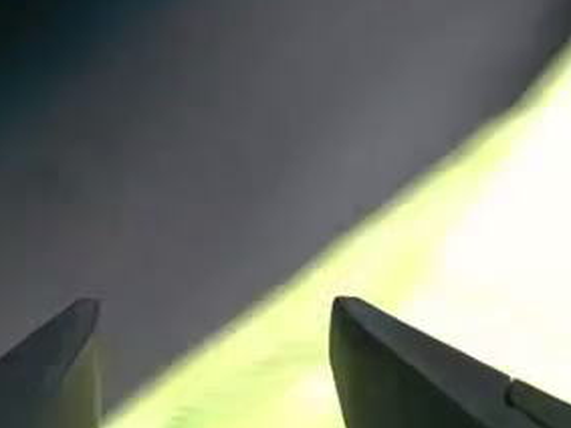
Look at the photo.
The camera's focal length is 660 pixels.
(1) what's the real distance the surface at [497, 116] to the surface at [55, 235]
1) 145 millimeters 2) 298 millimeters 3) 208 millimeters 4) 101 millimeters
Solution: 1)
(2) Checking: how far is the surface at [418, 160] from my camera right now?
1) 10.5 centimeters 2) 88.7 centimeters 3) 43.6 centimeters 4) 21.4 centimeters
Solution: 4)
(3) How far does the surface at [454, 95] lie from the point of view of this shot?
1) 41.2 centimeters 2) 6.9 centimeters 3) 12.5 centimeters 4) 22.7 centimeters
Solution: 4)
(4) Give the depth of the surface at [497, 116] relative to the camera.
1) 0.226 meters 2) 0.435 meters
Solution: 1)
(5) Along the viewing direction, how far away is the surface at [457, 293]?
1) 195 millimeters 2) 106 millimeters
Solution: 1)
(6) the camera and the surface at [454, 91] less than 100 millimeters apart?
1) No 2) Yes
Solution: 1)
